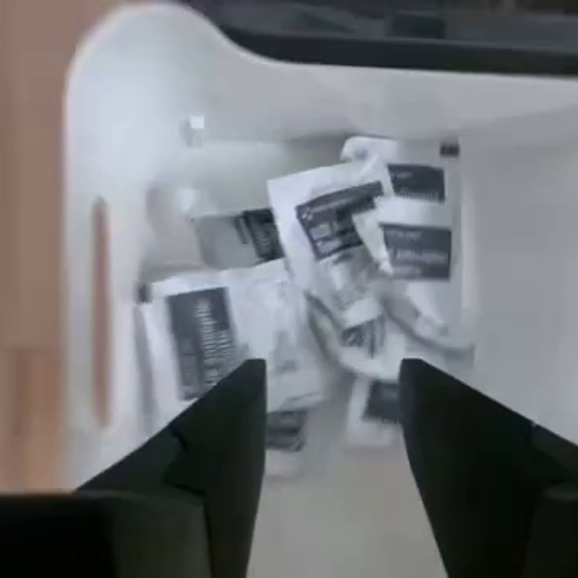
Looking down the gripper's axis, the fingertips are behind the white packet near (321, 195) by 79 millimeters.
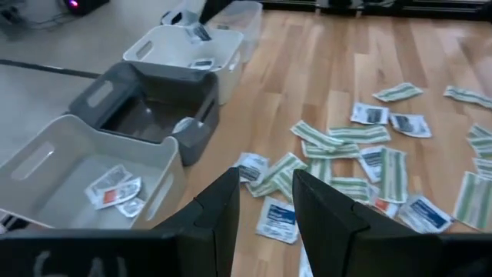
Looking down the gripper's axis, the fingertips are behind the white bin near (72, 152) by 241 millimeters.
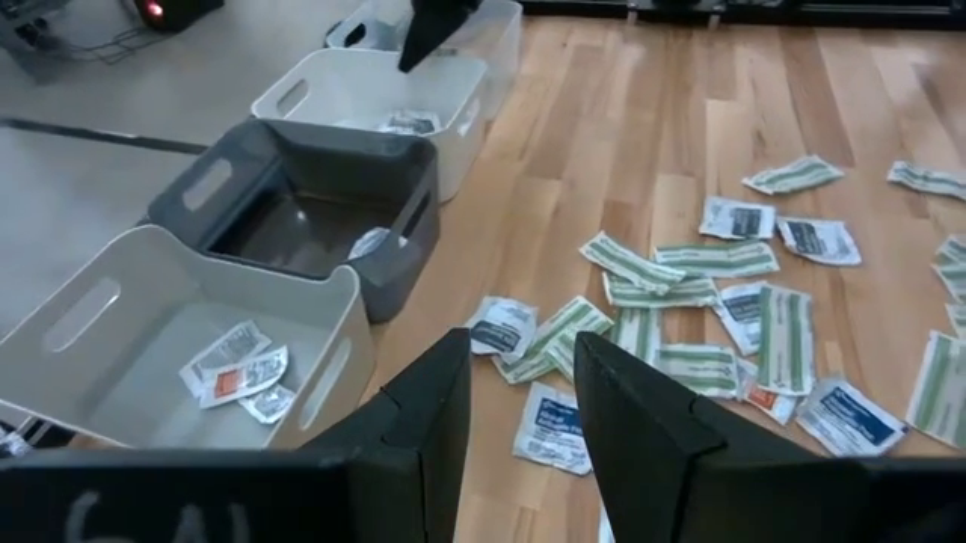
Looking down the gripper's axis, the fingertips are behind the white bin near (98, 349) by 198 millimeters.
